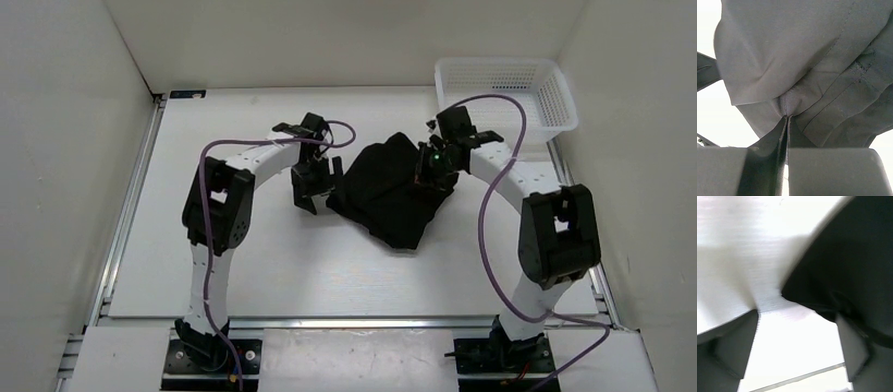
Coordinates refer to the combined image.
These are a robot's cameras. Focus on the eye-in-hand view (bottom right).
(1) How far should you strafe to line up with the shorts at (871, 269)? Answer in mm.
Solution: 60 mm right
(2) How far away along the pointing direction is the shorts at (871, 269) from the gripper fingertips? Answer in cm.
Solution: approximately 1.5 cm
